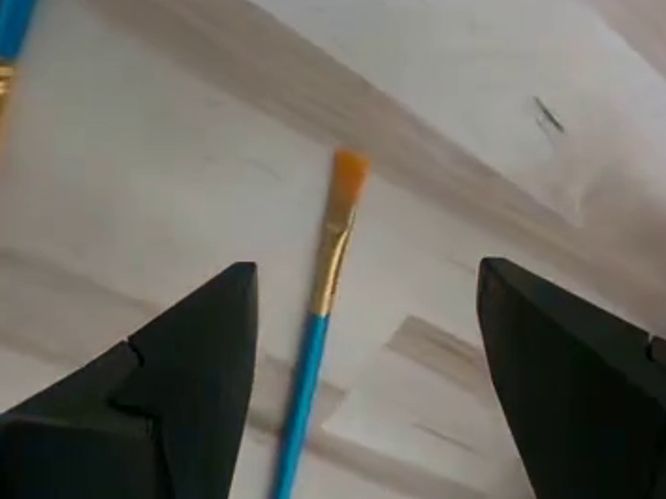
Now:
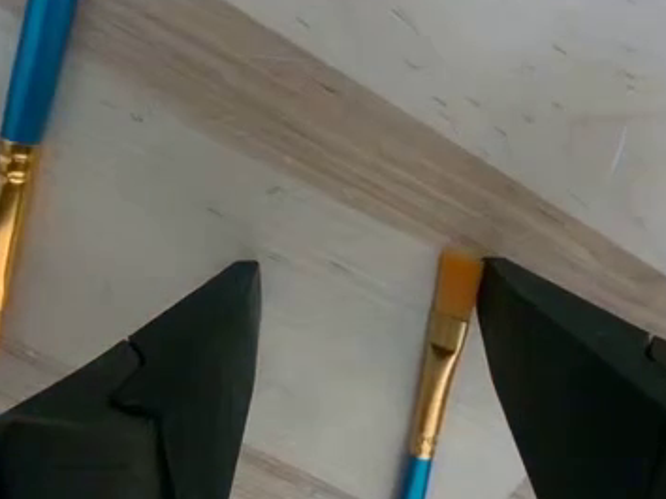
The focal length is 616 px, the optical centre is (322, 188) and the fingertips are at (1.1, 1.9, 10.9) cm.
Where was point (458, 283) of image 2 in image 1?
[348, 178]
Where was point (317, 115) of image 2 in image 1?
[244, 45]
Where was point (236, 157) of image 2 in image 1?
[180, 76]
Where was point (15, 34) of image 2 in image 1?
out of view
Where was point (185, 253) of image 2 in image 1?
[136, 154]
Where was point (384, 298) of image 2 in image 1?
[291, 187]
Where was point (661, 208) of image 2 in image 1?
[490, 120]
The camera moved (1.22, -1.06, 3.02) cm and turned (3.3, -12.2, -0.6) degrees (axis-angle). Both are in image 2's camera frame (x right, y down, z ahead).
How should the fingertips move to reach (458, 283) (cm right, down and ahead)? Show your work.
In image 1: (348, 178)
Lens distortion: small
Corrected for the turn = (348, 178) rotated by (-3.3, 12.2, 0.6) degrees = (483, 215)
Parallax in y = 215 - 283 = -68 px
Pixels from centre = 215 - 188 = 27 px
Depth = (focal length · move down - pixels from centre · move ahead) / parallax = (616 · (-1.06) - 27 · 3.02) / (-68) = (-652.96 - 81.54) / (-68) = -734.5 / (-68) = 10.8 cm
Right of the camera = (x - centre x) · depth / focal length = (458 - 322) · 10.8 / 616 = 2.4 cm
Down from the camera = (y - centre y) · depth / focal length = (283 - 188) · 10.8 / 616 = 1.7 cm
Offset = (right, down, depth) - fingertips = (2.4, 1.7, 10.8) - (1.1, 1.9, 10.9) = (1.3, -0.2, -0.1) cm
If I closed now, would that point be between the fingertips? yes
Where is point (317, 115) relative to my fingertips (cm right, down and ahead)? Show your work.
In image 1: (244, 45)
Lens distortion: small
Corrected for the turn = (244, 45) rotated by (-3.3, 12.2, 0.6) degrees = (377, 82)
Parallax in x = 377 - 317 = 60 px
Pixels from centre = 377 - 322 = 55 px
Depth = (focal length · move right - pixels from centre · move ahead) / parallax = (616 · 1.22 - 55 · 3.02) / 60 = (751.52 - 166.1) / 60 = 585.42 / 60 = 9.8 cm
Right of the camera = (x - centre x) · depth / focal length = (317 - 322) · 9.8 / 616 = -0.1 cm
Down from the camera = (y - centre y) · depth / focal length = (115 - 188) · 9.8 / 616 = -1.2 cm
Offset = (right, down, depth) - fingertips = (-0.1, -1.2, 9.8) - (1.1, 1.9, 10.9) = (-1.2, -3.1, -1.1) cm
If I closed now, would that point be between the fingertips? no
